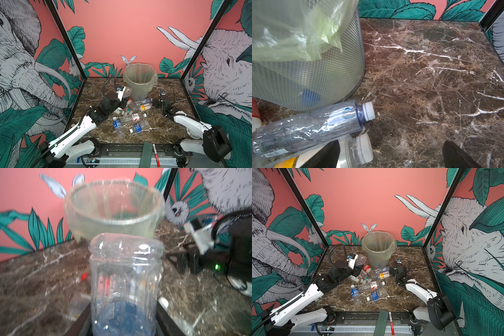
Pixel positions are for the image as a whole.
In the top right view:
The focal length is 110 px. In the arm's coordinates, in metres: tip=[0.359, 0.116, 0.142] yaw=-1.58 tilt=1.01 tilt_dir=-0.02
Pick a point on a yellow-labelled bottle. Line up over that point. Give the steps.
Yellow-labelled bottle: at (354, 151)
Where the gripper would land: (387, 152)
Error right in the image ~ -0.050 m
Error up in the image ~ 0.001 m
Image right, in the arm's axes = (cos(yaw), sin(yaw)) = (cos(-1.58), sin(-1.58)) = (-0.009, -1.000)
Image up, in the arm's axes = (-sin(yaw), cos(yaw)) = (1.000, -0.009)
Move = error right * image right + error up * image up = -0.050 * (-0.009, -1.000) + 0.001 * (1.000, -0.009) = (0.001, 0.050) m
New position = tip + move = (0.359, 0.116) + (0.001, 0.050) = (0.360, 0.166) m
Length of the move = sqrt(0.001**2 + 0.050**2) = 0.050 m
Lined up already (within 0.02 m)? 0.050 >= 0.02, so no
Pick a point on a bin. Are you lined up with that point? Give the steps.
Bin: at (303, 77)
Where the gripper would land: (387, 152)
Error right in the image ~ -0.114 m
Error up in the image ~ 0.079 m
Image right, in the arm's axes = (cos(yaw), sin(yaw)) = (cos(-1.58), sin(-1.58)) = (-0.009, -1.000)
Image up, in the arm's axes = (-sin(yaw), cos(yaw)) = (1.000, -0.009)
Move = error right * image right + error up * image up = -0.114 * (-0.009, -1.000) + 0.079 * (1.000, -0.009) = (0.080, 0.113) m
New position = tip + move = (0.359, 0.116) + (0.080, 0.113) = (0.439, 0.229) m
Length of the move = sqrt(0.080**2 + 0.113**2) = 0.138 m
Lined up (within 0.02 m)? 0.138 >= 0.02, so no
